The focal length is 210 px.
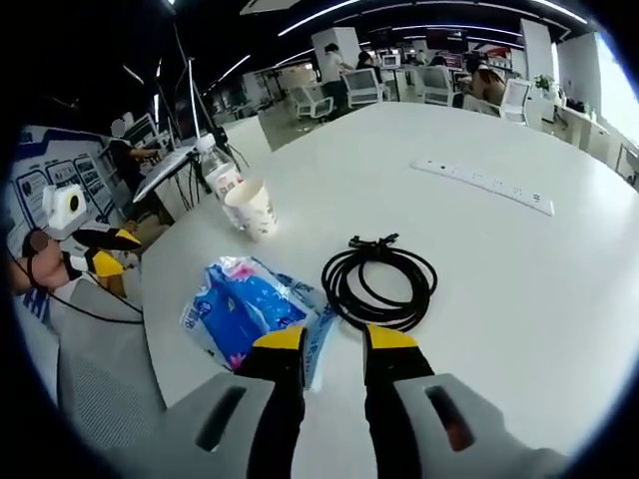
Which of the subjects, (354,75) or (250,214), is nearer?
(250,214)

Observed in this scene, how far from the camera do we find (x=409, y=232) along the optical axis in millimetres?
261

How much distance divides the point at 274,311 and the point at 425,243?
19.0cm

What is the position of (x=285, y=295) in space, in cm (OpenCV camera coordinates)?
(-4.6, 6.6, 21.4)

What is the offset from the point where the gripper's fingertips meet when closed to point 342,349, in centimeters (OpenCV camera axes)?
(0.2, 5.4, 5.0)

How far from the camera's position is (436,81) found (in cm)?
180.3

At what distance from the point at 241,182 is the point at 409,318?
0.995 feet

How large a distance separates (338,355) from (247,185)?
0.892 feet

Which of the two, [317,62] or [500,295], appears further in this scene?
[317,62]

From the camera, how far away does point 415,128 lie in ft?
1.721

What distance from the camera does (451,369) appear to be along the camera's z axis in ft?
0.438

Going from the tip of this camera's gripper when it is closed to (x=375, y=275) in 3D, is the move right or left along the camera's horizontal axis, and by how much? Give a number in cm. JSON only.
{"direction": "right", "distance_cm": 4.1}

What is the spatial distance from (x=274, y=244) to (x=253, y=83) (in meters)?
5.468

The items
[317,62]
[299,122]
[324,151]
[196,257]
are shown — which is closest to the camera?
[196,257]

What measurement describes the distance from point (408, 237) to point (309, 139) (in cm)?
52.3

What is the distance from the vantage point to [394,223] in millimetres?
279

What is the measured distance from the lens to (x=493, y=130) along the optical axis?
448mm

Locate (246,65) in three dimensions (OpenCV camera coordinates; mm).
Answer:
(-2027, -4129, 3648)

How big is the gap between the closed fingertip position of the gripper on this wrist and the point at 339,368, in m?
0.077

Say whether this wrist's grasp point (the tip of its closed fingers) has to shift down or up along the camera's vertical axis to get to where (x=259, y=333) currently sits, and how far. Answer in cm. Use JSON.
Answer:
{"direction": "down", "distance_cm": 3.7}

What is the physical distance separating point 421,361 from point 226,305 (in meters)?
0.214

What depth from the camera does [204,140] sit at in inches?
9.98

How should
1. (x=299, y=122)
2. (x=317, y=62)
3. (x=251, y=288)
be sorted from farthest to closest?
(x=299, y=122) → (x=317, y=62) → (x=251, y=288)

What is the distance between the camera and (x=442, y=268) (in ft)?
0.687

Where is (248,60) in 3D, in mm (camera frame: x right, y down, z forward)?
(-1981, -4257, 3587)

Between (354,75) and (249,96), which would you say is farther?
(249,96)

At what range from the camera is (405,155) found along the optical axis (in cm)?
41.3
